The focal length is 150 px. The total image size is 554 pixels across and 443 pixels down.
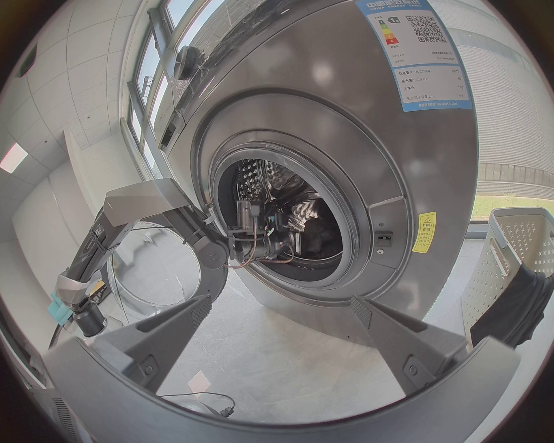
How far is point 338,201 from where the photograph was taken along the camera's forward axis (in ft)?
0.561

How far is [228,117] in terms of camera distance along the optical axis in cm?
18.0

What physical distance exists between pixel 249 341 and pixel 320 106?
0.759m

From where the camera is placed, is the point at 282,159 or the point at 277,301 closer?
the point at 282,159

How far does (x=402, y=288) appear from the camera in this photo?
0.174 metres

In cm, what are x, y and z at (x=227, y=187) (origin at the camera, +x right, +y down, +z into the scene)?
(-11.3, -7.7, 32.7)

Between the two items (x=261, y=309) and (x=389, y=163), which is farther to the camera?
(x=261, y=309)

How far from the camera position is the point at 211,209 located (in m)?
0.382

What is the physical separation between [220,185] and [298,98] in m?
0.229

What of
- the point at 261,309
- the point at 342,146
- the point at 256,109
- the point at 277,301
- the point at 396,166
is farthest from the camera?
the point at 261,309

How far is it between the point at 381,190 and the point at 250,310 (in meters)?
0.754

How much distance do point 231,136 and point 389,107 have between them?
0.203 m

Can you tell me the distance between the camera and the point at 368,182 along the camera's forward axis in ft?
0.458

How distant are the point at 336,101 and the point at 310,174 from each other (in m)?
0.083

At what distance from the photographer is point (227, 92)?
0.152 m

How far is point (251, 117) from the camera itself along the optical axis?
0.544 ft

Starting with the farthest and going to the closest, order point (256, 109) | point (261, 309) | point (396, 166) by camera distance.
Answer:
1. point (261, 309)
2. point (256, 109)
3. point (396, 166)

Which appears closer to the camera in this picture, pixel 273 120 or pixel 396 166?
pixel 396 166

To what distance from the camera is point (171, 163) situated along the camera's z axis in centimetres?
36.0

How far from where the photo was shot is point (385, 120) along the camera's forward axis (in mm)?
94

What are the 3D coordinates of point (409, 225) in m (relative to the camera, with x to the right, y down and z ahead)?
(0.144, 0.005, 0.130)

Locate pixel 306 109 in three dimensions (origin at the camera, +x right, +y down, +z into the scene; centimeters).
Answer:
(2.9, -11.2, 12.8)

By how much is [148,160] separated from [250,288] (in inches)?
140.01
